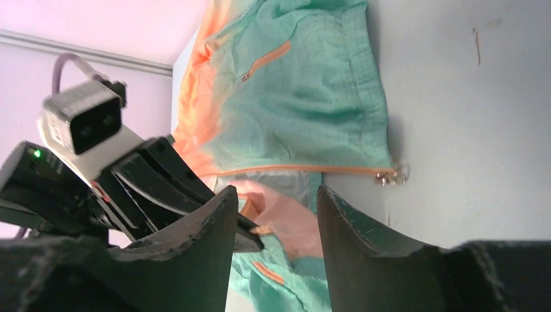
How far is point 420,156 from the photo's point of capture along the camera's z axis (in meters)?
0.204

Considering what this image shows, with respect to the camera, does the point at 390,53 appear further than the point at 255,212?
No

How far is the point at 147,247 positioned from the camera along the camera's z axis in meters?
0.070

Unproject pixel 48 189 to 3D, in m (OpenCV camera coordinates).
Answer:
(-0.194, 0.028, 0.234)

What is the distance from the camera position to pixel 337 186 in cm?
27.3

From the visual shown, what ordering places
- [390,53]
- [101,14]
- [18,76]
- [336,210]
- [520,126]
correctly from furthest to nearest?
[18,76] → [101,14] → [390,53] → [520,126] → [336,210]

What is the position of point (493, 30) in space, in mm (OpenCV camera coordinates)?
(133, -77, 170)

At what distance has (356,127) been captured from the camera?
9.14 inches

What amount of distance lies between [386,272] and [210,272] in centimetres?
5.8

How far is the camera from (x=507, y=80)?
0.163m

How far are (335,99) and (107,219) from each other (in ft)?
0.761

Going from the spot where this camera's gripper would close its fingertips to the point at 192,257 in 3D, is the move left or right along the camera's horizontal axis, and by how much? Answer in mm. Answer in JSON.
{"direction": "left", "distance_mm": 21}

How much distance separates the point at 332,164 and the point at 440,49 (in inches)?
5.02

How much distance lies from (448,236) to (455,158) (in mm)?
53

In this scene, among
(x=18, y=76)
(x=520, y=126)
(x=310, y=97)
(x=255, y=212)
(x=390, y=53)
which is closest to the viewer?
(x=520, y=126)

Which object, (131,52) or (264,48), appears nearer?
(264,48)

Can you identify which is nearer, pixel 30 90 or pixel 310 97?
pixel 310 97

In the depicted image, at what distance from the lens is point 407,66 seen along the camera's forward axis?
0.711 ft

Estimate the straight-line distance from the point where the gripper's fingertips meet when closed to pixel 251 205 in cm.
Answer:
22.4

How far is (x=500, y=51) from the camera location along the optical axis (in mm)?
166

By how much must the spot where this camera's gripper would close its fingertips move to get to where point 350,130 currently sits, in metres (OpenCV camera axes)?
(0.060, -0.039, 0.080)

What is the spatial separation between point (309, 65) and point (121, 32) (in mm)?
702

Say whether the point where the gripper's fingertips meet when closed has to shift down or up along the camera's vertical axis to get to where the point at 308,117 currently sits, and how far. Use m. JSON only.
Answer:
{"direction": "up", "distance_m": 0.055}

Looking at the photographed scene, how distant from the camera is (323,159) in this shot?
276 millimetres

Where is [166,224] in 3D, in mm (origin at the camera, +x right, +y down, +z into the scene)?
(-89, 55, 224)

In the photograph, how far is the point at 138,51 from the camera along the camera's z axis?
0.845 meters

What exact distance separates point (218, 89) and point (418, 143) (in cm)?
38.1
